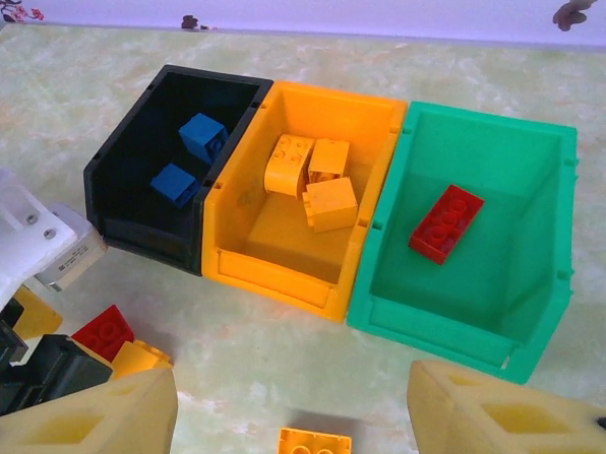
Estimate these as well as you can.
**Moving the green container at pixel (485,309) toward the orange bin at pixel (263,250): is that a move to the left or to the right in this view?**
left

**In the wrist camera image, does the orange lego at pixel (286,172) need to be moved right or left to be at the green container at pixel (485,309)?**
right

**Relative to the green container at pixel (485,309), is the orange lego at pixel (286,172) up or down in the image?**
up

**To get to the orange lego at pixel (286,172), what vertical direction in the photo does the orange bin at pixel (263,250) need to move in?**
up

